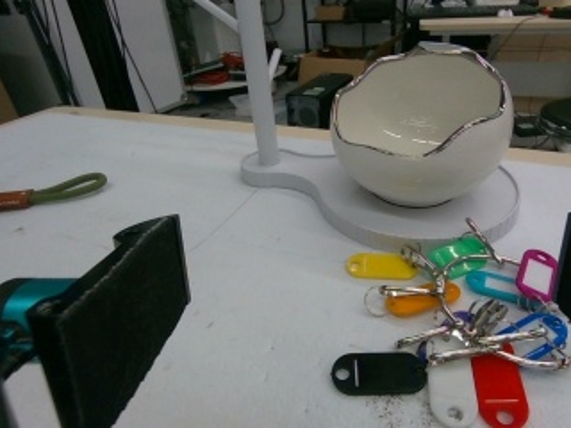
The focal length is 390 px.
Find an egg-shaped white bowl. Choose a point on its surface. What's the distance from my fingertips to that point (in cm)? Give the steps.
Where the fingertips would meet: pixel (358, 236), depth ≈ 11.2 cm
Egg-shaped white bowl: pixel (422, 113), depth ≈ 33.5 cm
Forward = object depth - fingertip depth = 33.5 - 11.2 = 22.3 cm
Right of the fingertips ≈ 7.2 cm
Down from the fingertips ≈ -9.3 cm
Total distance = sqrt(forward^2 + right^2 + down^2) = sqrt(22.3^2 + 7.2^2 + (-9.3)^2) = 25.2 cm
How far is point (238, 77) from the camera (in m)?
3.002
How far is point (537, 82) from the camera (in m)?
2.146
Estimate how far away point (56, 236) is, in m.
0.317
